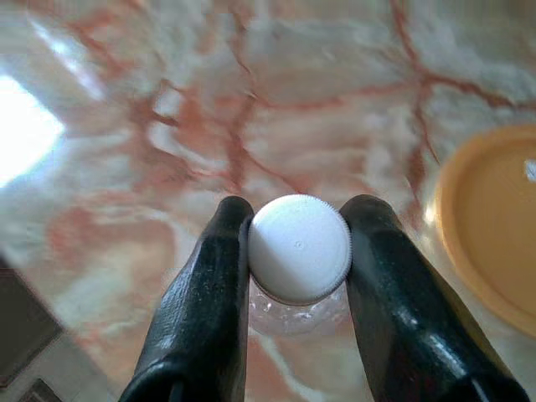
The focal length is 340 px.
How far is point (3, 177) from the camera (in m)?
0.279
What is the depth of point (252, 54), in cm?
31.9
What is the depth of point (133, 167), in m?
0.277
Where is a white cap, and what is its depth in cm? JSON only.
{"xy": [300, 250], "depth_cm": 8.4}
